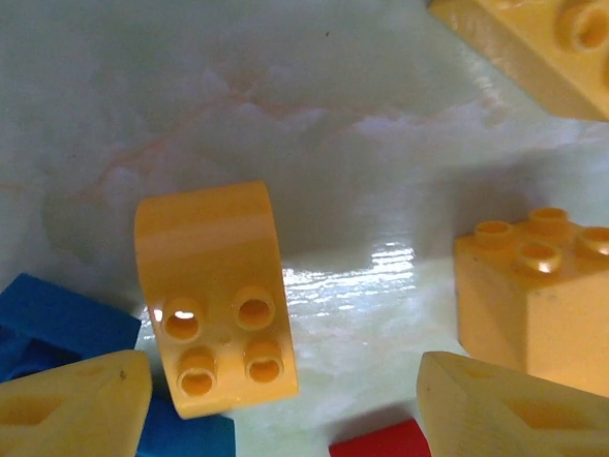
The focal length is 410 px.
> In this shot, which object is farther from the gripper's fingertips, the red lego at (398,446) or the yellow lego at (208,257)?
The red lego
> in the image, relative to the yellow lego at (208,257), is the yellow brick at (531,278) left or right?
Right
